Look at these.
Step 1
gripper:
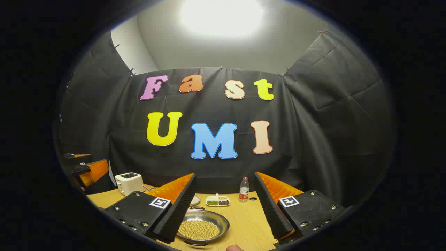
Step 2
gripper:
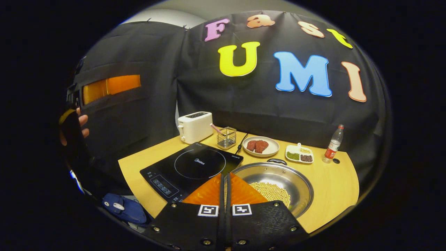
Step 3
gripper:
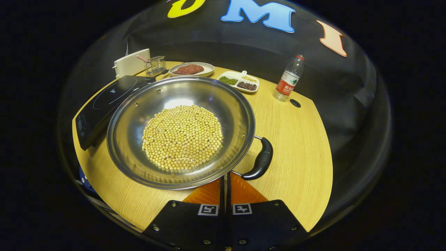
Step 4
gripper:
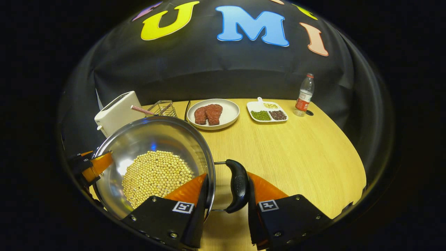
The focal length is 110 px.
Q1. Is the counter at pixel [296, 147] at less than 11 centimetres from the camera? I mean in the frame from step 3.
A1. No

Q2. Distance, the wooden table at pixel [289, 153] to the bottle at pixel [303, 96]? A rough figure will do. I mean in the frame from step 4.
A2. Straight line: 29 centimetres.

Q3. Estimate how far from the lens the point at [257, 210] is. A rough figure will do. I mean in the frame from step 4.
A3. Looks like 6 centimetres.

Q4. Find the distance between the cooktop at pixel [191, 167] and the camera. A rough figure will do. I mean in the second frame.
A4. Its depth is about 37 centimetres.

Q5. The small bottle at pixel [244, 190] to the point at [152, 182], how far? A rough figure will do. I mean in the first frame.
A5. Roughly 78 centimetres.

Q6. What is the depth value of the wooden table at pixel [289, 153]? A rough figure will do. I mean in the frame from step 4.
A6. 29 centimetres.

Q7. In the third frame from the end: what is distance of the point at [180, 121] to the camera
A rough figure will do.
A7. The depth is 62 centimetres.

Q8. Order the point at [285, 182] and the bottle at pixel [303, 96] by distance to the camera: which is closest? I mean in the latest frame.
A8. Closer: the point at [285, 182]

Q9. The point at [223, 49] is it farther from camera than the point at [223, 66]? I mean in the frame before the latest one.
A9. No

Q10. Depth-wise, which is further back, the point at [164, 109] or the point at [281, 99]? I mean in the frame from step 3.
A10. My answer is the point at [281, 99].

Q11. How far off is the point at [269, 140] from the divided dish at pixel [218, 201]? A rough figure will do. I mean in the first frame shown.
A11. About 67 centimetres.

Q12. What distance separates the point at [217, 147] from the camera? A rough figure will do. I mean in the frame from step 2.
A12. Approximately 63 centimetres.

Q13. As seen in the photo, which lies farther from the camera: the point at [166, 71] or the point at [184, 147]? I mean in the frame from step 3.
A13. The point at [166, 71].

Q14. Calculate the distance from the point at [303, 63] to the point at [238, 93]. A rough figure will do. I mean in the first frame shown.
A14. Best guess: 86 centimetres.

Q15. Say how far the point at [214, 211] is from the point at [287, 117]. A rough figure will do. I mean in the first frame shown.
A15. approx 102 centimetres

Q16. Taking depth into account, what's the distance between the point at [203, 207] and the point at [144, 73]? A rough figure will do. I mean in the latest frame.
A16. About 70 centimetres.

